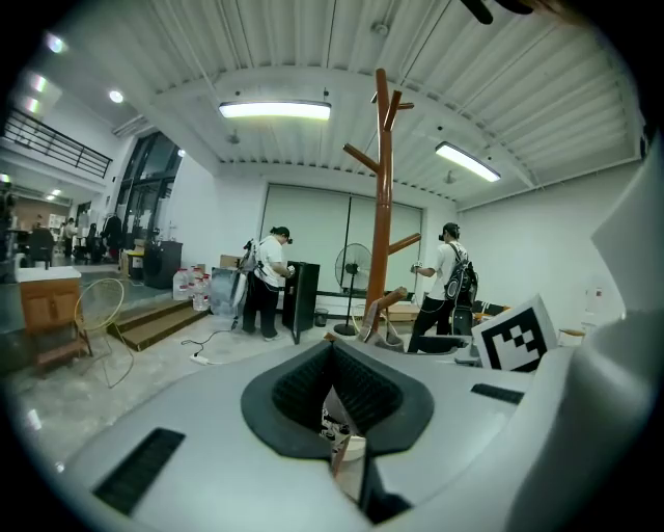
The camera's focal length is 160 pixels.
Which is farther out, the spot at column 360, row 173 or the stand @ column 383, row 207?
The spot at column 360, row 173 is the more distant one.
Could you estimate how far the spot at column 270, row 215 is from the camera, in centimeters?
I'd say 378.7 cm.
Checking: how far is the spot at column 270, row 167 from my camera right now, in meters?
3.533 m, roughly.
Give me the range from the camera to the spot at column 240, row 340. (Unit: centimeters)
That's 218.4 cm.
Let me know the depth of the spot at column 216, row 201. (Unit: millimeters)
Close to 3393 mm.
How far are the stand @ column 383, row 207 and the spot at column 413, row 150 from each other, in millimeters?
approx 3439 mm
